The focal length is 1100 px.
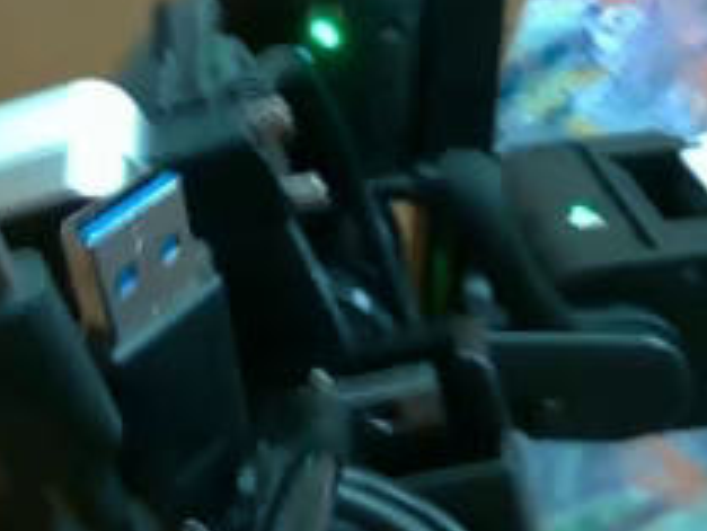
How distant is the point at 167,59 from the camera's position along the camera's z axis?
0.582 feet

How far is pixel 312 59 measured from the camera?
0.229 m

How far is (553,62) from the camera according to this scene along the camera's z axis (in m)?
0.876

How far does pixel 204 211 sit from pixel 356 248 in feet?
0.266

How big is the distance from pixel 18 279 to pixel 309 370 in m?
0.064

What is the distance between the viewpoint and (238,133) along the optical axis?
0.537 feet

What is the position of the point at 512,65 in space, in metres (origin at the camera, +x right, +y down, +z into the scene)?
(0.124, -0.158, 0.874)

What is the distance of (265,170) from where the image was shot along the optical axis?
168mm

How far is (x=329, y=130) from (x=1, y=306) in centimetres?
9.5

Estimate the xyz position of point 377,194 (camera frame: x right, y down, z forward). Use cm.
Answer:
(0.5, -1.6, 25.3)

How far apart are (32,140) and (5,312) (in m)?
0.026

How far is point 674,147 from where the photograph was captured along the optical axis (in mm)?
300

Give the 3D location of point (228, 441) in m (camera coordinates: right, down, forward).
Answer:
(-0.022, 0.030, 0.188)

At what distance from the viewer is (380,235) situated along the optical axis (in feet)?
0.808

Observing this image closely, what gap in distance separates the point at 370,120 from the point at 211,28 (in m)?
0.065

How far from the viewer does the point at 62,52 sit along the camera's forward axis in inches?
31.53

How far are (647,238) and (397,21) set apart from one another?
0.265 feet

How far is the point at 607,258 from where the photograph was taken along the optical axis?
0.846 ft

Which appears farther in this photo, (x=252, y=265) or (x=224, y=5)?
(x=224, y=5)
